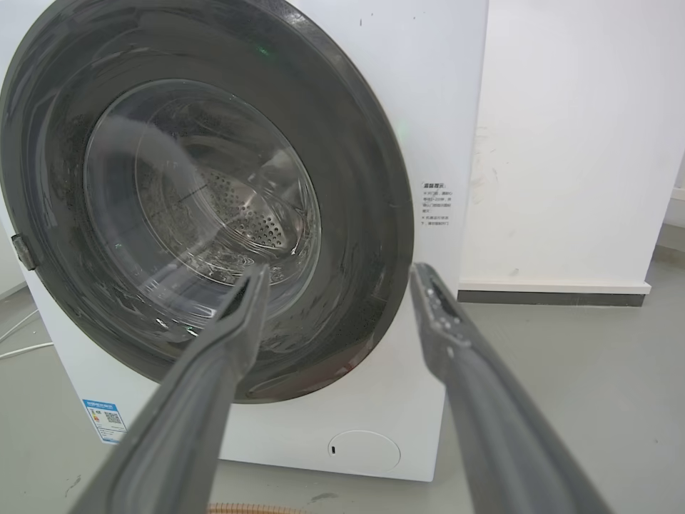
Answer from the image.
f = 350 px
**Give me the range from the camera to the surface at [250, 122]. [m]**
0.375 metres

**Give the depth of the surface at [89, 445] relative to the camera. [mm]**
691 millimetres

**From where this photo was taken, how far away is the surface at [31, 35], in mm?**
326 millimetres

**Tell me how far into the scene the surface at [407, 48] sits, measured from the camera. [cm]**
31.5 centimetres

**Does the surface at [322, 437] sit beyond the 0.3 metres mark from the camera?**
yes

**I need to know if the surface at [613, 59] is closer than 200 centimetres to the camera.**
yes

